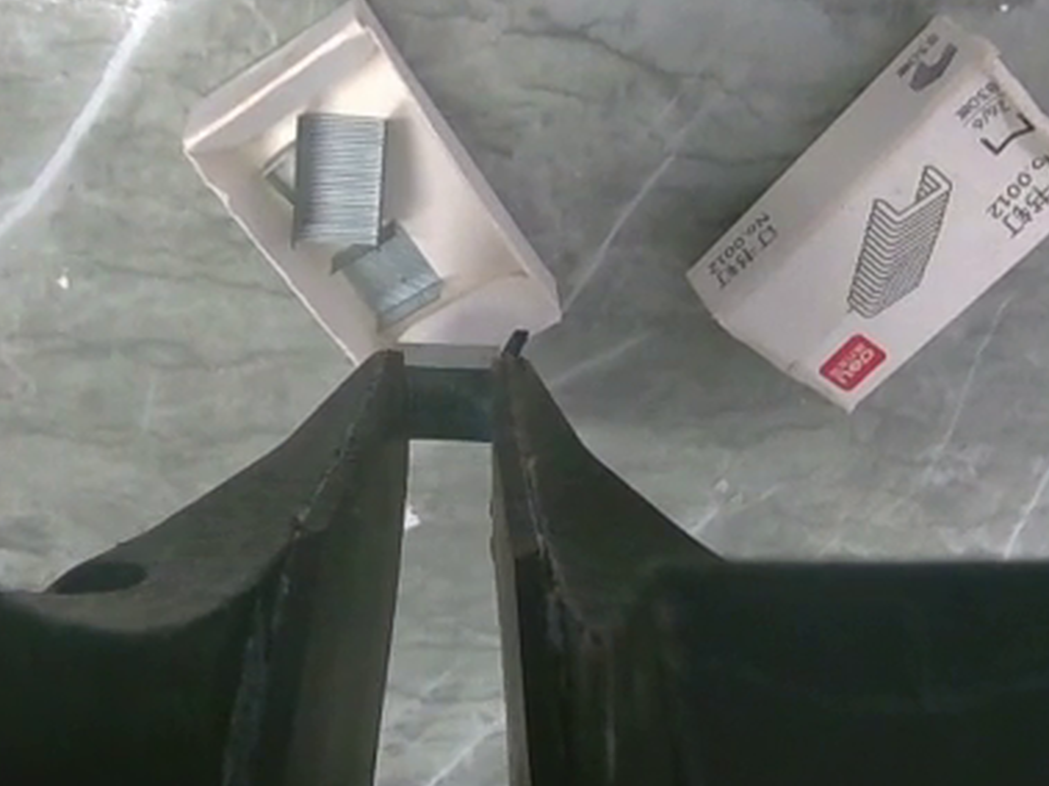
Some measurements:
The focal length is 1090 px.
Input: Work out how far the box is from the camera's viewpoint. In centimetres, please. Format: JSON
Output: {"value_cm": 15.2}
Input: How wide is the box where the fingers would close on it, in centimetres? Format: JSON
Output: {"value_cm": 3.3}
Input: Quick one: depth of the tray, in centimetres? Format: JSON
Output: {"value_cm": 16.8}
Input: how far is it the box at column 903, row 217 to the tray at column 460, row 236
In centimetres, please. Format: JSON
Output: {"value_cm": 6.5}
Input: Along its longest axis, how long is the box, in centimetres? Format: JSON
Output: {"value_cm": 5.0}
